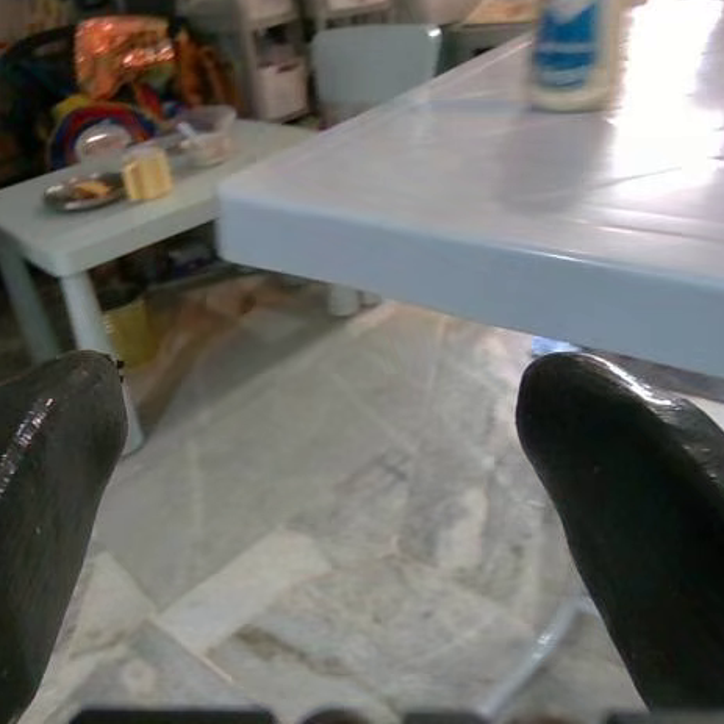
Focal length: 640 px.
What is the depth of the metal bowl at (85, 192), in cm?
124.8
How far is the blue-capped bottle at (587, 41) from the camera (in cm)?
38.6
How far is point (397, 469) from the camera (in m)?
1.213
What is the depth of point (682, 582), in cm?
6.8
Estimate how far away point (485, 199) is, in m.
0.335
